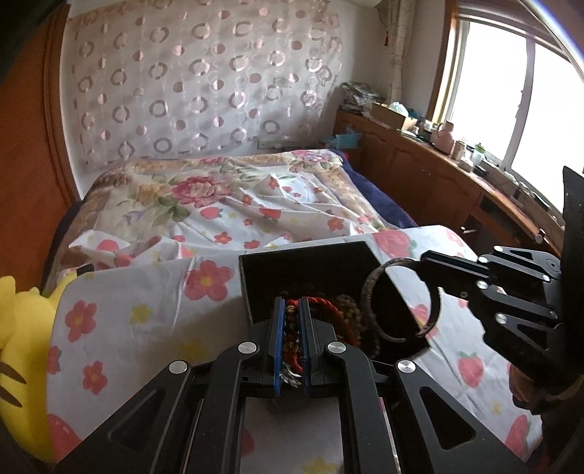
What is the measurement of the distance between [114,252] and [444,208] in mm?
1580

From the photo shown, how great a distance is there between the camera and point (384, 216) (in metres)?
0.908

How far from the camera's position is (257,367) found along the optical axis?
0.072m

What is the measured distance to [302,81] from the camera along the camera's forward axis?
1507 millimetres

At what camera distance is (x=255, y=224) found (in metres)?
0.728

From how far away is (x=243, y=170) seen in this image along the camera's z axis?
1.016 m

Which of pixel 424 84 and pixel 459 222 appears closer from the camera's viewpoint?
pixel 459 222

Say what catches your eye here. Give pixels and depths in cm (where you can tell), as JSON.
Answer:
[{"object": "flowered bed", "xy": [219, 204], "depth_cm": 78.7}, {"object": "black open box", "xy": [310, 266], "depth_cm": 21.3}, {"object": "yellow plush toy", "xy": [18, 346]}, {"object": "silver open bangle", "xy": [372, 292]}, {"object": "wooden counter", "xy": [456, 182], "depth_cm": 101.9}, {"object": "red cord bracelet", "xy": [329, 314]}]

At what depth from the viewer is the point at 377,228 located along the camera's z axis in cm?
82.2

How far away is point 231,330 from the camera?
19.3 cm

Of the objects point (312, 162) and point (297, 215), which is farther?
point (312, 162)

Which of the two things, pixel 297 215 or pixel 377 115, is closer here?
pixel 297 215

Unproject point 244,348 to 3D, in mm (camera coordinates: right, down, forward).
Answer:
(-18, 38, 77)

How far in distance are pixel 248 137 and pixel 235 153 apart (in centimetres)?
17.6

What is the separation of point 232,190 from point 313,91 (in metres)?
1.407

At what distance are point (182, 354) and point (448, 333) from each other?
29.0 centimetres

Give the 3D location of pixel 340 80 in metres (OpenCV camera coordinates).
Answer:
(0.448, -1.538, 1.592)

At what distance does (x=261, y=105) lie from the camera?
1571mm
